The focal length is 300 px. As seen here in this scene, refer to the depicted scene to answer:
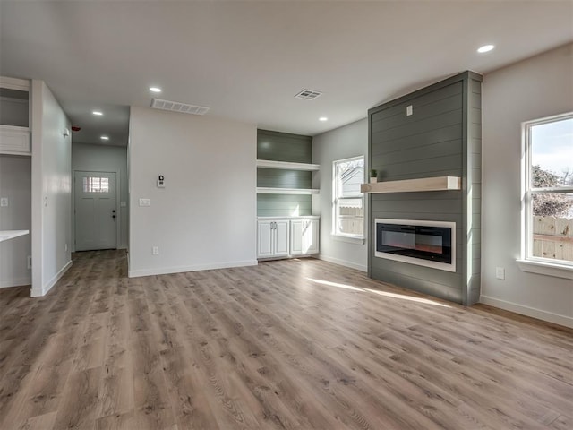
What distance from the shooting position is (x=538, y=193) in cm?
316

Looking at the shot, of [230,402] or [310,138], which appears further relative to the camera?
[310,138]

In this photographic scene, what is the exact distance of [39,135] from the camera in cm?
385

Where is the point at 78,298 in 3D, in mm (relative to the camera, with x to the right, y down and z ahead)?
(-2625, 1056, 3803)

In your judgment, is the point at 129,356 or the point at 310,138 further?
the point at 310,138

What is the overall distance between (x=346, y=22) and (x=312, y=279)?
136 inches

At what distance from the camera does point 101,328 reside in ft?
9.45

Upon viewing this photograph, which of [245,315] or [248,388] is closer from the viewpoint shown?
[248,388]

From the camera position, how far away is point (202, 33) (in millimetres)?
2748

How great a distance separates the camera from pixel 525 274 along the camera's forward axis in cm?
322

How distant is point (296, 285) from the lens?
445cm

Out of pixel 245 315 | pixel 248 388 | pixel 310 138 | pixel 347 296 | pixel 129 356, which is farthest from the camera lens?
pixel 310 138

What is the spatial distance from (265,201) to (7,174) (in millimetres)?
4173

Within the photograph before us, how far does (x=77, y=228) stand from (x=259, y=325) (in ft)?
22.7

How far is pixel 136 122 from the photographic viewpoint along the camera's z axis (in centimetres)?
489

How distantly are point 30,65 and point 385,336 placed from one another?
15.6 ft

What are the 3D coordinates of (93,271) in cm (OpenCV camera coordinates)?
(-342, 101, 535)

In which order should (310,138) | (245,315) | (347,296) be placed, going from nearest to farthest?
1. (245,315)
2. (347,296)
3. (310,138)

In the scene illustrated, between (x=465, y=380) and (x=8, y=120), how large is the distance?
6.09 metres

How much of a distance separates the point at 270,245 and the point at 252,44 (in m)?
3.99

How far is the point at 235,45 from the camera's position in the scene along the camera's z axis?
9.68ft

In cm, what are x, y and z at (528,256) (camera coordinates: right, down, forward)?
(260, 45, 324)

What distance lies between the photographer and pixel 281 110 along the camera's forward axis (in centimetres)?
503
